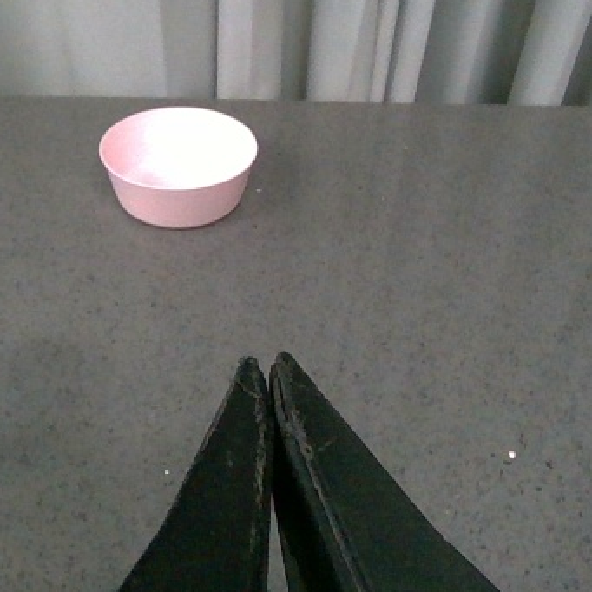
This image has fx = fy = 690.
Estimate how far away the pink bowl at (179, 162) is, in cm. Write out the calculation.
Actual span ≈ 11.1 cm
Edge pixels: (106, 168), (249, 168)
Span in pixels = 249 - 106 = 143 px
Depth = focal length × actual span / span in pixels = 690 × 11.1 / 143 = 53.6 cm
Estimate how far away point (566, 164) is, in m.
0.611
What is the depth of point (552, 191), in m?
0.573
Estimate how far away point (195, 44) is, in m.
0.670
